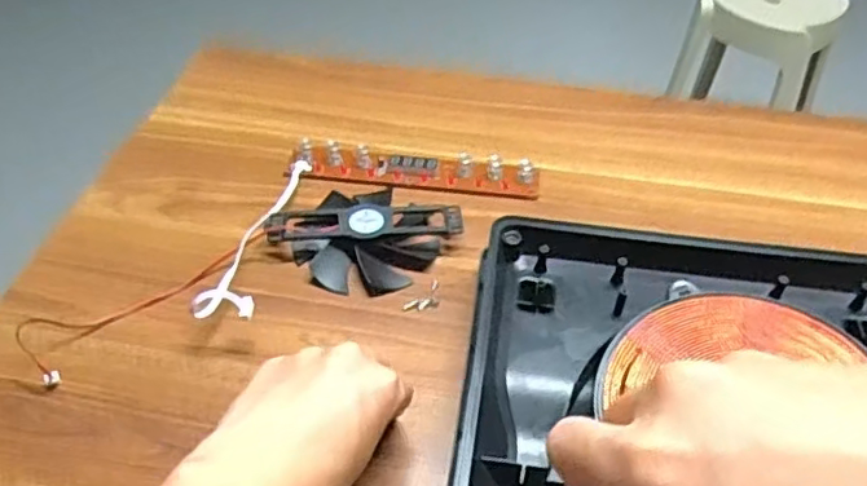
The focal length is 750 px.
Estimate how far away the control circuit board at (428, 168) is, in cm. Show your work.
Opposite edges: (291, 156), (538, 179)
Real size ≈ 19.9 cm
Apparent size = √((538 - 291)² + (179 - 156)²) = 248 px
Distance from the camera = focal length · real size / apparent size = 750 · 19.9 / 248 = 60.2 cm
